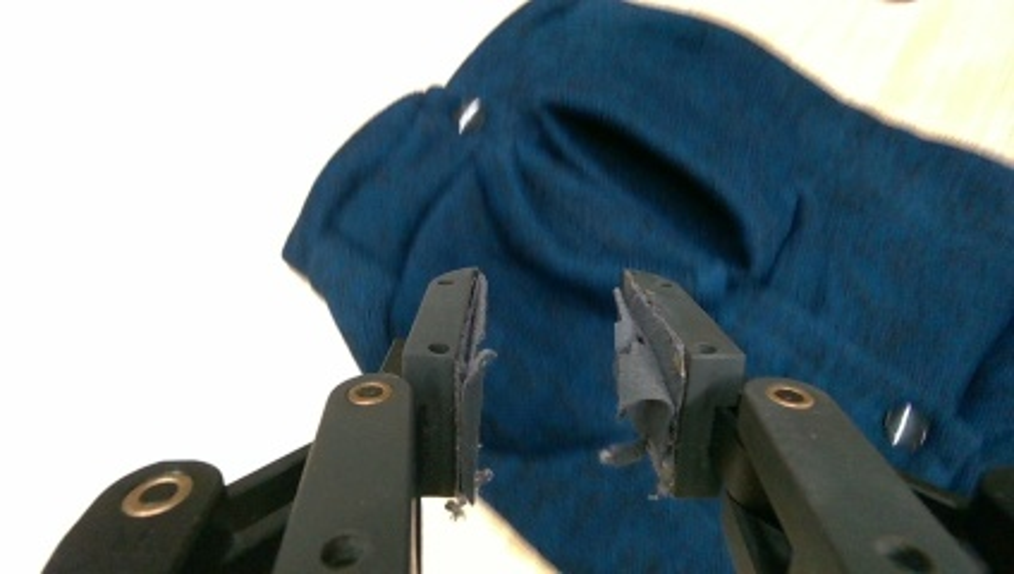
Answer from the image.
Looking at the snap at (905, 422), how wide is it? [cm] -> 1.4 centimeters.
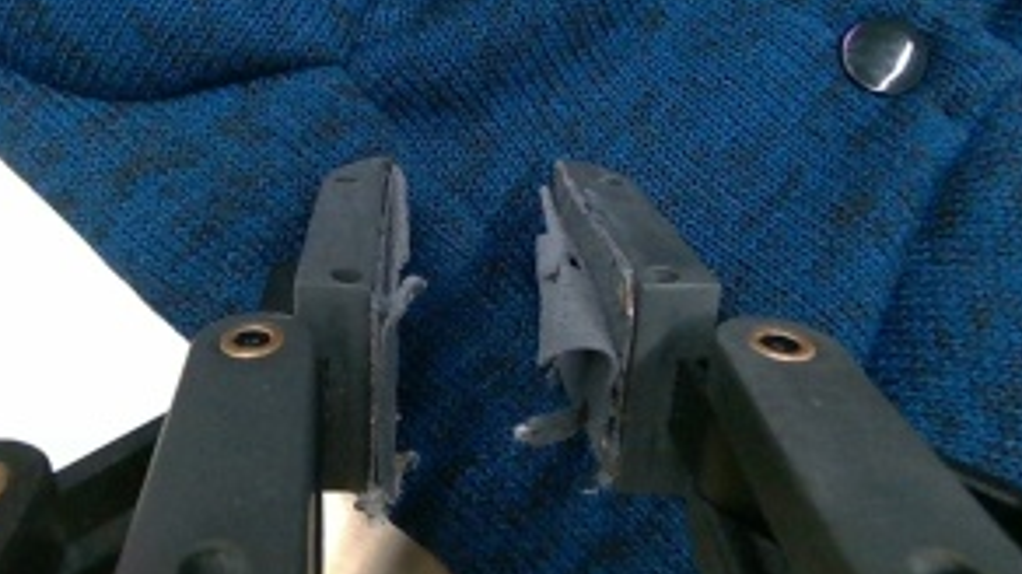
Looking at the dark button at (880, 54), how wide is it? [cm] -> 1.1 centimeters.
